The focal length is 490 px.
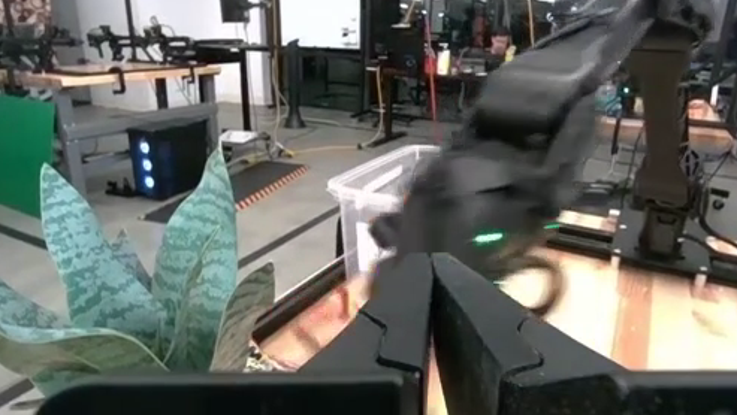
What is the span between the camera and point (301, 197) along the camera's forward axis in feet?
12.567

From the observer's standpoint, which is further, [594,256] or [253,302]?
[594,256]

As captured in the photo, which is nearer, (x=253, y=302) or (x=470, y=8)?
(x=253, y=302)

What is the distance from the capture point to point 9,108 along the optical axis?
3460mm

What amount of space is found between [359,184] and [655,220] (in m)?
0.429

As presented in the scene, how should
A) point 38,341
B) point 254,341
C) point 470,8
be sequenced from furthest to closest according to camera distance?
1. point 470,8
2. point 254,341
3. point 38,341

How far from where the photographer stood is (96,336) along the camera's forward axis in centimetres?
19.9

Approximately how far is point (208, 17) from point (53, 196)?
538.8 cm

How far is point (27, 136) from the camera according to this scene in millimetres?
3422

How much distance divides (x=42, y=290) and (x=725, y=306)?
2.849 meters

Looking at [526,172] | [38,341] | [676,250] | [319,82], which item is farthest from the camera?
[319,82]

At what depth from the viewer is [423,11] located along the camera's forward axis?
4460mm

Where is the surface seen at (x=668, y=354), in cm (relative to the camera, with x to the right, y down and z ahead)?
(32.8, 16.1, 51.9)

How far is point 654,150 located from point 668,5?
0.697ft

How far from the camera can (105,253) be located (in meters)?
0.271

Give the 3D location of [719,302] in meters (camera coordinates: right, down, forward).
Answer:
(0.467, 0.126, 0.626)

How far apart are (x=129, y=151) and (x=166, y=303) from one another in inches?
150.22

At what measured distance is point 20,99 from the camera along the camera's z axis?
340.6cm

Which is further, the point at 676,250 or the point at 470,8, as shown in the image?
the point at 470,8

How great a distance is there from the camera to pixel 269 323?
1.801ft

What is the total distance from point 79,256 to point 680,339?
60.0cm

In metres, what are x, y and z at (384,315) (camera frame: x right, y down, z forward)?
(0.003, 0.016, 0.075)

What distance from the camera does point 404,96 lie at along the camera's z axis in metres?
5.201
